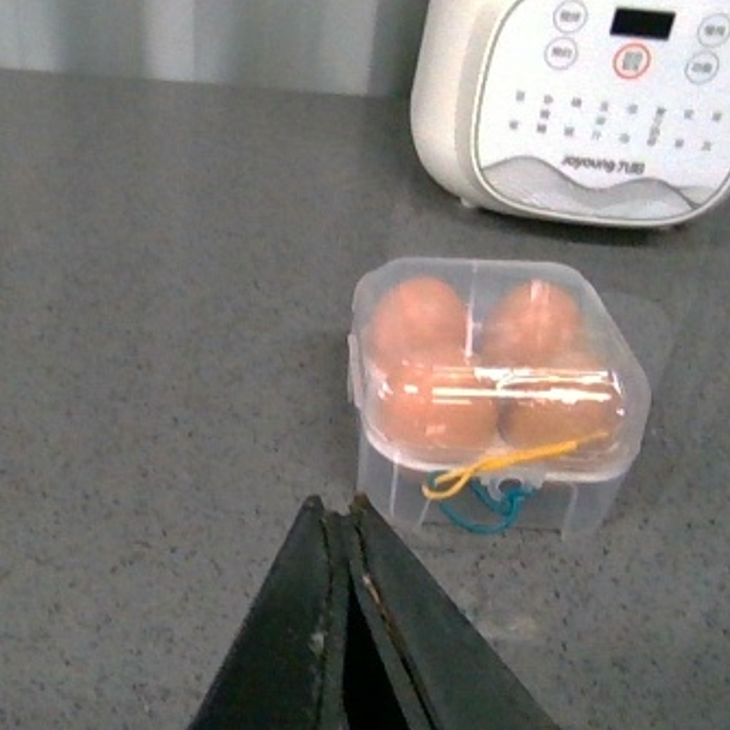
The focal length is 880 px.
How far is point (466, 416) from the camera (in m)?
0.30
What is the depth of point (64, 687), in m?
0.25
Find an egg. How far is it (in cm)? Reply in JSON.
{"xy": [562, 403], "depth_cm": 29.1}
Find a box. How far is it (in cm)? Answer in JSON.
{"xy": [499, 385], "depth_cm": 29.9}
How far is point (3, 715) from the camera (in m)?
0.25
